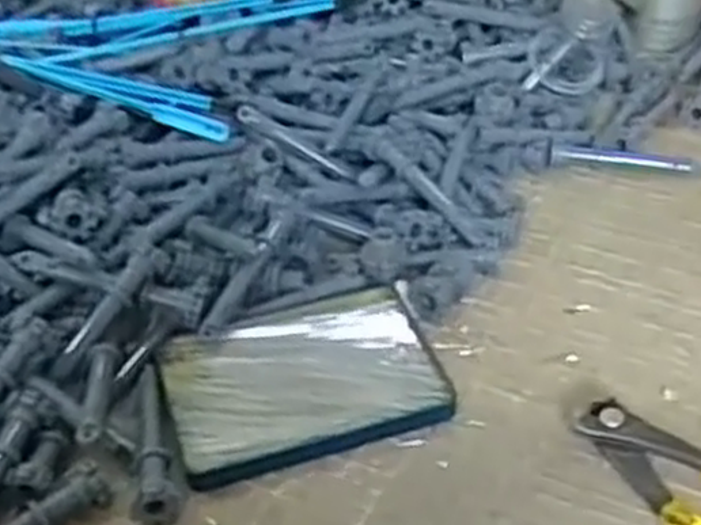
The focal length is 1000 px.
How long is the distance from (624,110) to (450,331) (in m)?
0.247

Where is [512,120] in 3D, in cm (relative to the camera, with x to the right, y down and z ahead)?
(10.4, -9.1, 63.9)

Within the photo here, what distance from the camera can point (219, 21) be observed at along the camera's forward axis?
65.9cm

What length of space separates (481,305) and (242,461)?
15.6 cm

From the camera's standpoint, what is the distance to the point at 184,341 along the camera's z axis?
1.669 feet

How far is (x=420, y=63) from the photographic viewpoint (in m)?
0.646

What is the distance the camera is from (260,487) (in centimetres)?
44.1

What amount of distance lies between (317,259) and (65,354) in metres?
0.138

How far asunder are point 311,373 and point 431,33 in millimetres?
277

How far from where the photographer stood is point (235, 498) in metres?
0.438

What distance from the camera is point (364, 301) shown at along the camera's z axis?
1.722 feet

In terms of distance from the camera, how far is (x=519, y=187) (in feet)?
1.996

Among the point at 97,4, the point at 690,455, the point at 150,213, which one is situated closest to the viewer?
the point at 690,455

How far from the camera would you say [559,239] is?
22.40 inches

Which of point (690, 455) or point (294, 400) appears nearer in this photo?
point (690, 455)

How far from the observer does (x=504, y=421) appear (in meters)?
0.460

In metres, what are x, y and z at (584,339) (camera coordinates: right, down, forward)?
(0.120, 0.040, 0.505)

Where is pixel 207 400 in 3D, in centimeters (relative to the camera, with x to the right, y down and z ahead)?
(-6.7, 6.6, 47.7)

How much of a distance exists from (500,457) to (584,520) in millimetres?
48

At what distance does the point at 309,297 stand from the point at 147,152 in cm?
14.2

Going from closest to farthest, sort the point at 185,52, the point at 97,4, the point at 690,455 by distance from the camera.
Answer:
the point at 690,455
the point at 185,52
the point at 97,4

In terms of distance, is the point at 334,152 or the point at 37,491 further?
the point at 334,152

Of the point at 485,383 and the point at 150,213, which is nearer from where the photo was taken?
the point at 485,383
